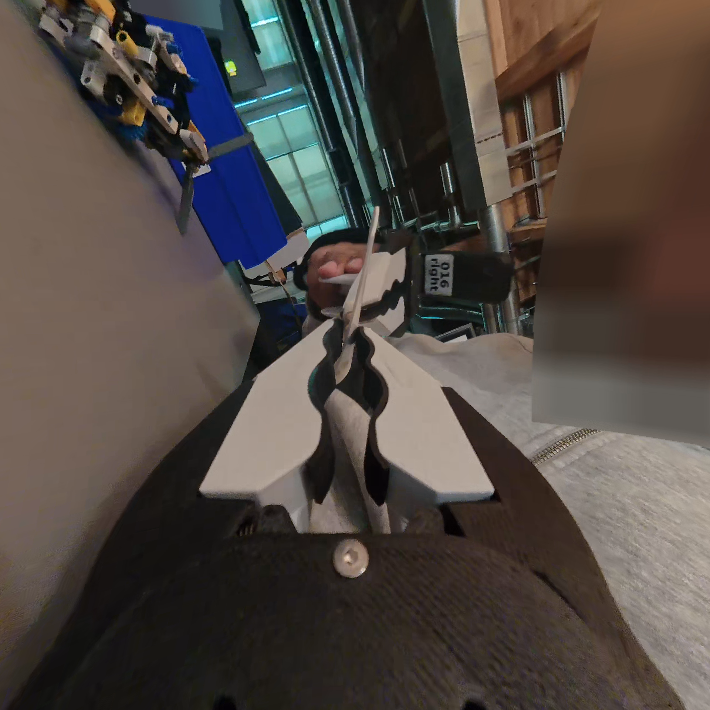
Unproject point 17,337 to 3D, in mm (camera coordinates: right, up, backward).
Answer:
(-90, 5, -79)

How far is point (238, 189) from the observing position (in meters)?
0.411

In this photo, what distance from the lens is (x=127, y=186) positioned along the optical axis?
0.204m

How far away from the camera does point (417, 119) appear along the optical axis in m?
3.717

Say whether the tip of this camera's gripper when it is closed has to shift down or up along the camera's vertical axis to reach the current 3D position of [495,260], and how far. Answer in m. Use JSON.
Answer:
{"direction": "up", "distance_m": 0.068}

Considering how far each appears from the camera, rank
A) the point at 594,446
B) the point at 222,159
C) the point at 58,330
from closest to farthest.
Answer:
1. the point at 58,330
2. the point at 594,446
3. the point at 222,159

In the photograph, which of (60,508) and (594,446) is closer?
(60,508)

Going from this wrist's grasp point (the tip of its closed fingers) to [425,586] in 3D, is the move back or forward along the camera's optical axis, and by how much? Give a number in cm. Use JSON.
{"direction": "back", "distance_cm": 10.6}

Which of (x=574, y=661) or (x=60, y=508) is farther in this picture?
(x=60, y=508)

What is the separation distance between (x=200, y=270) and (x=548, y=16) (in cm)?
360.4

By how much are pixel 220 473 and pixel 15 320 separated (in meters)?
0.072

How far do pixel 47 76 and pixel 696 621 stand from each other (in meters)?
0.403

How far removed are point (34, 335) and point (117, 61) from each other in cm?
20.8

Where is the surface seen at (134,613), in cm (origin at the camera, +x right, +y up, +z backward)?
(-3.3, -3.8, -4.4)

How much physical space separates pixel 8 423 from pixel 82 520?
2.9 cm

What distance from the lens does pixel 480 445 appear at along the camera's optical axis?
0.245 ft

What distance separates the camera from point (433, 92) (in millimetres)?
3306

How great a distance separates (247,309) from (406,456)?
466 millimetres

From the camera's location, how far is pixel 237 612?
4.4 centimetres

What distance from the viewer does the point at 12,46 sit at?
0.138 m

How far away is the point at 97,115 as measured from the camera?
20.8 centimetres

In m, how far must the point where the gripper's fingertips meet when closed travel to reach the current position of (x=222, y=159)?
0.384

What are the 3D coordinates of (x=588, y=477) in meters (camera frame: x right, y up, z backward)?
(0.144, -0.076, -0.184)

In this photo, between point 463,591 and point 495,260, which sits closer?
point 463,591

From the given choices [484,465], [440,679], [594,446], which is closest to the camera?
[440,679]

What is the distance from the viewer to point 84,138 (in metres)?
0.171

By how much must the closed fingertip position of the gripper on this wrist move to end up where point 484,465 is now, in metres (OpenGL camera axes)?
(0.030, -0.040, 0.083)
